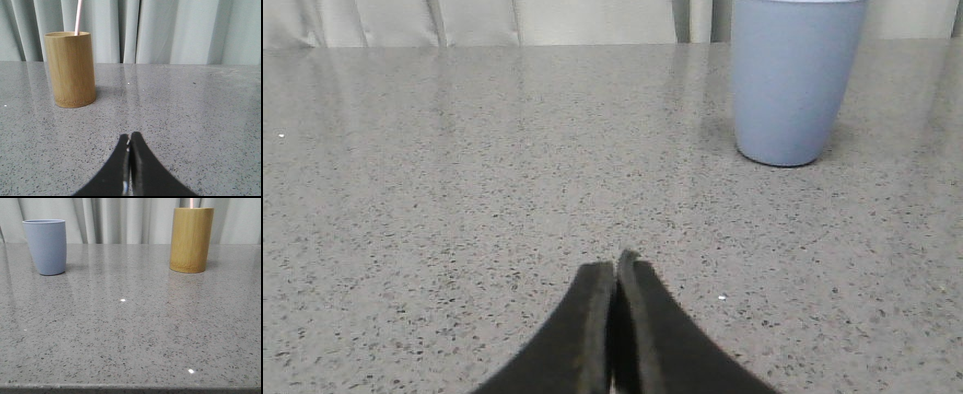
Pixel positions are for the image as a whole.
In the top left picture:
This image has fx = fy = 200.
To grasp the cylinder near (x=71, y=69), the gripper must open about 7 cm.
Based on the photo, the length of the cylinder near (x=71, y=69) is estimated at 15 cm.
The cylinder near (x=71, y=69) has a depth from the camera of 34 cm.
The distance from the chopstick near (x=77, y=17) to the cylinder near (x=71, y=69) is 11 cm.
